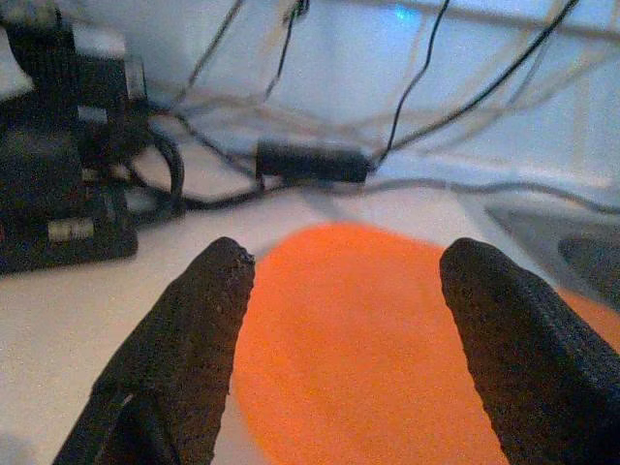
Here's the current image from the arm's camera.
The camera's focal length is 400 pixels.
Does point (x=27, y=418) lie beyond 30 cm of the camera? No.
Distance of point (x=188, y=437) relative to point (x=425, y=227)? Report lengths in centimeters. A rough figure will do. 37 cm.
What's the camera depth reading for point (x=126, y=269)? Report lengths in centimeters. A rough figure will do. 26 cm.
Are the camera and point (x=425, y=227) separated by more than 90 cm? No.
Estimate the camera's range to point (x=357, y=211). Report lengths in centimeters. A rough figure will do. 41 cm.
